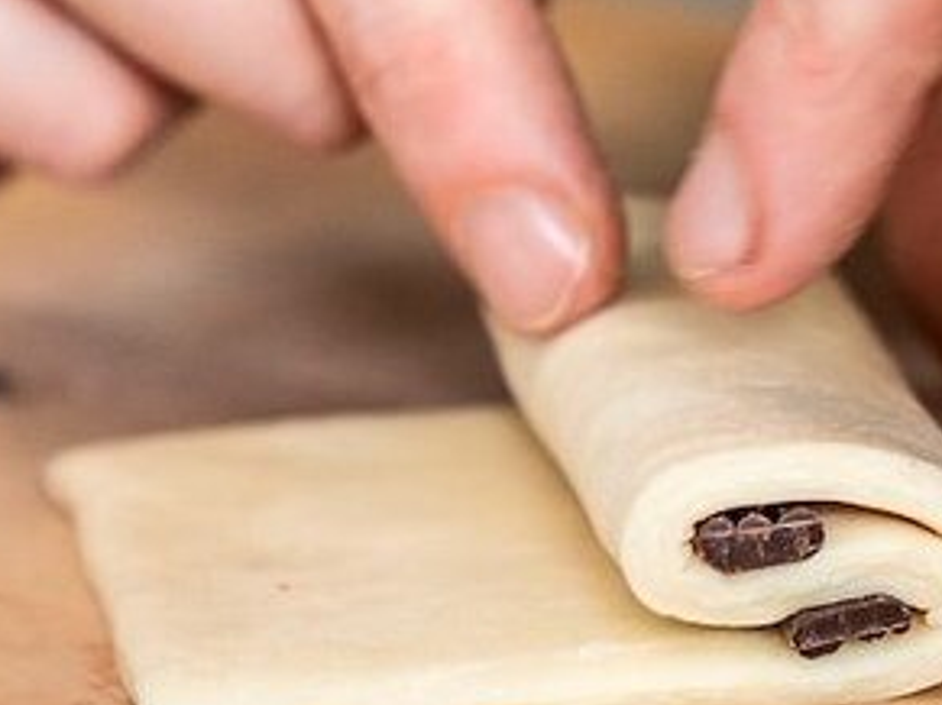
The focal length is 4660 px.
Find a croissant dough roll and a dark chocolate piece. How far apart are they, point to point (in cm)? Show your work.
Croissant dough roll: at (772, 444), depth ≈ 45.5 cm
Dark chocolate piece: at (846, 622), depth ≈ 45.5 cm
Gap across the image ≈ 1.9 cm
Depth gap = 45.5 − 45.5 = 0.0 cm
Straight-line distance = √(gap across the image² + depth gap²) = √(1.9² + 0.0²) = 1.9 cm
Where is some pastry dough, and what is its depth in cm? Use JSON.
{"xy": [545, 538], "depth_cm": 48.9}
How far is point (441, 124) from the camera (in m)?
0.499
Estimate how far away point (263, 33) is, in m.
0.527
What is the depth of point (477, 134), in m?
0.497
